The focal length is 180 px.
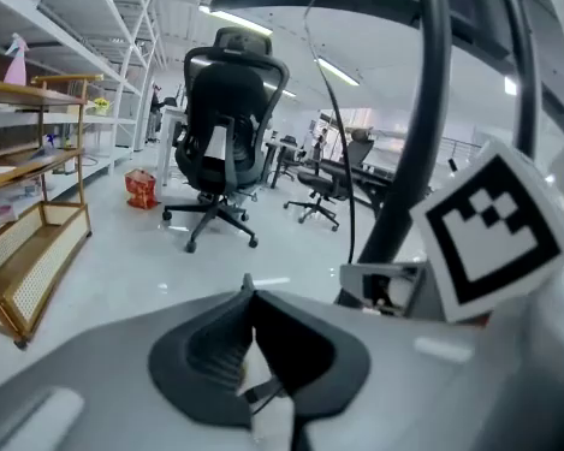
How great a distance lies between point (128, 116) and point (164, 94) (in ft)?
7.794

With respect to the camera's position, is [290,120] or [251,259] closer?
[251,259]

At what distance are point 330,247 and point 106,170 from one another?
251.9 centimetres

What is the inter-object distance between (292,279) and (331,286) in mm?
239

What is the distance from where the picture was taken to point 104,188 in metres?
1.090

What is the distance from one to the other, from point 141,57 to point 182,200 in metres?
1.947

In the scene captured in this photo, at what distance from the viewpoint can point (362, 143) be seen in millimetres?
1719

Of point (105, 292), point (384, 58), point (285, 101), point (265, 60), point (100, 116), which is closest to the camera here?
point (105, 292)

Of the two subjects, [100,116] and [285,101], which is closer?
[100,116]

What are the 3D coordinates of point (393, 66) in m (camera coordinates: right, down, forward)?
(2.337, -2.935, 2.564)

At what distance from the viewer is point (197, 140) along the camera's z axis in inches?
31.69

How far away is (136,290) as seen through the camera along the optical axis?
0.564 m

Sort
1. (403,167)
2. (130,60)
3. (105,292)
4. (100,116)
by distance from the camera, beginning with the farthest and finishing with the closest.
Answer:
(130,60)
(100,116)
(105,292)
(403,167)

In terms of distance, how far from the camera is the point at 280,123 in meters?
4.632

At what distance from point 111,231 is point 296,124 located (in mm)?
5175

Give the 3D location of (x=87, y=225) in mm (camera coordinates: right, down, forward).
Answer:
(-948, 34, 596)

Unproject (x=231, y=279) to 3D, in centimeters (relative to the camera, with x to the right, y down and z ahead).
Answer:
(-23.3, 26.3, 83.7)

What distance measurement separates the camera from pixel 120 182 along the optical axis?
1.308 metres

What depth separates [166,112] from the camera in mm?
951

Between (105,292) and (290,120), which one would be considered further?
(290,120)

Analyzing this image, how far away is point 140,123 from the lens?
234.6 cm

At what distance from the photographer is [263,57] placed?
0.601 m

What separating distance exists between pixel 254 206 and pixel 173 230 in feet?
3.141
